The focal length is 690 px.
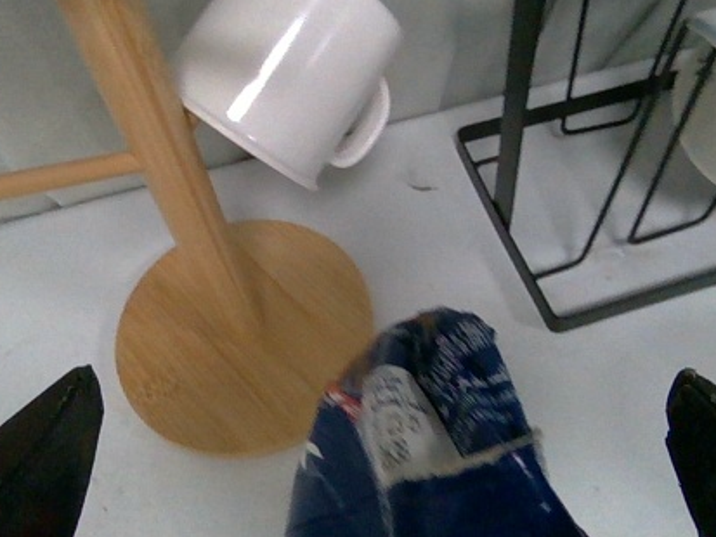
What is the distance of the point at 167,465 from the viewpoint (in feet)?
1.021

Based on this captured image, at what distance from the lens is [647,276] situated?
1.133 ft

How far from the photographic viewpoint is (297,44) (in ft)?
0.721

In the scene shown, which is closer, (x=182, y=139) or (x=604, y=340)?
(x=182, y=139)

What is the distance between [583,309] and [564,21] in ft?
0.460

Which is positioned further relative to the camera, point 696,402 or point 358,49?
point 358,49

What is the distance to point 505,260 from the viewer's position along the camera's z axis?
35.8 cm

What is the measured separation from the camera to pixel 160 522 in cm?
29.8

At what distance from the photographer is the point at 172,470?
0.310 metres

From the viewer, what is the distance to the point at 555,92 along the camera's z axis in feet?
1.301

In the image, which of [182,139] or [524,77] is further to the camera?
[524,77]

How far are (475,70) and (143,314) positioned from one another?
222 mm

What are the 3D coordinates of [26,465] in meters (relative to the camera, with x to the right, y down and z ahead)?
(-0.037, 0.022, 0.077)

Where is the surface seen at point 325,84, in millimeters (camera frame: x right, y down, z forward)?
(-11, -61, 227)

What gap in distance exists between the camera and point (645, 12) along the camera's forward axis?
0.371m

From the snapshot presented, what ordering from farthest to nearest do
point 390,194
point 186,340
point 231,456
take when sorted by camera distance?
point 390,194 → point 186,340 → point 231,456

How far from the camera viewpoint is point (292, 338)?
32.7 cm

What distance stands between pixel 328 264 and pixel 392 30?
0.461 ft

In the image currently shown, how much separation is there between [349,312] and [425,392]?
225 mm

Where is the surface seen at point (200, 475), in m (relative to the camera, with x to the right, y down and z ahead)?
(-0.070, 0.092, 0.308)

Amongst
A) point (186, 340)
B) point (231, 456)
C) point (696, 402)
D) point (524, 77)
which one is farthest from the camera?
point (186, 340)

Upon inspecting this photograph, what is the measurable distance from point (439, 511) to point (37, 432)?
5.1cm

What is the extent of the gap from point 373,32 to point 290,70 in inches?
1.29
